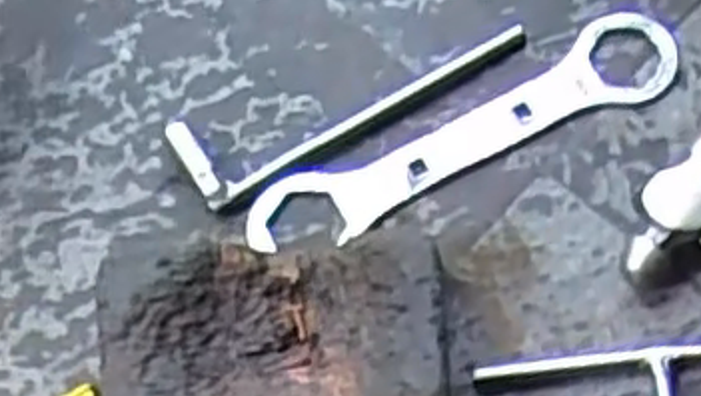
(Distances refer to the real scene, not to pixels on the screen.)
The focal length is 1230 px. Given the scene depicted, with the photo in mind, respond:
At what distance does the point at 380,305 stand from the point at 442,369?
0.046 metres

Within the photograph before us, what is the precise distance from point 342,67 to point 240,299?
0.161 m

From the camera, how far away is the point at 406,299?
0.621 metres

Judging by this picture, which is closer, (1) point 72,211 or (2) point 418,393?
(2) point 418,393

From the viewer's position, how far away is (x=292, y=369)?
25.08 inches

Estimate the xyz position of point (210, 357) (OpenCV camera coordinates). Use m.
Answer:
(-0.070, 0.080, 0.634)

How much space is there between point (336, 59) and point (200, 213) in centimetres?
12.1

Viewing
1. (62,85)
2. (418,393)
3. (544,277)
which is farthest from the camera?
(62,85)

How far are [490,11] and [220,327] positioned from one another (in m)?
0.253

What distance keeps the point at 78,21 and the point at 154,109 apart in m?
0.080

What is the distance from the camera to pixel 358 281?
632 mm

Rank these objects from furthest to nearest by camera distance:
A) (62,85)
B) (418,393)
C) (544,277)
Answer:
(62,85) > (544,277) > (418,393)

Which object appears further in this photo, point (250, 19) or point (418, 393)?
point (250, 19)

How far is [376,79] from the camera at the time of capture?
722 mm

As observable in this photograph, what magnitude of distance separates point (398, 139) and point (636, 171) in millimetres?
137

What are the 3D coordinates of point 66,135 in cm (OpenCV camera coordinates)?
(-16.6, -3.7, 73.6)

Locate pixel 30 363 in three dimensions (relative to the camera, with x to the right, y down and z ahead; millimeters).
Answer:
(-171, 88, 683)

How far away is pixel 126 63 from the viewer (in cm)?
75.0

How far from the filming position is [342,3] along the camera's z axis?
0.753 m

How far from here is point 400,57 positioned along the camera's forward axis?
28.63 inches

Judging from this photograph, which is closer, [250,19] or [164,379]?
[164,379]

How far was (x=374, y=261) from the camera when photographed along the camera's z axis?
0.627m

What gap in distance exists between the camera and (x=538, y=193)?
68.7 cm
